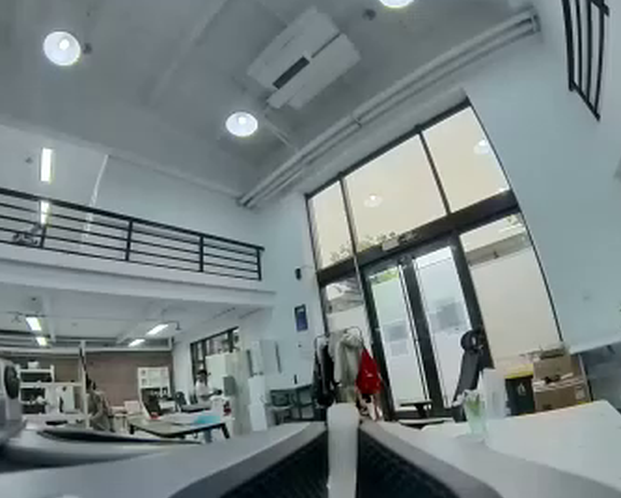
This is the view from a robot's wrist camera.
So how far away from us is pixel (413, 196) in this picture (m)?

Pixel (413, 196) sits about 3.931 m away.

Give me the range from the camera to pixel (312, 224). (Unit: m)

It's roughly 5.259 m from the lens.

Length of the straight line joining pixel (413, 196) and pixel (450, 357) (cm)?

Somewhere around 230.5 cm.

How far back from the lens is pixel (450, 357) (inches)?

I'd estimate 123.1 in.

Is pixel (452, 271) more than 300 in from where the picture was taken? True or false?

False

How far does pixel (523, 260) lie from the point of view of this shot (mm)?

Estimated at 2740 mm.

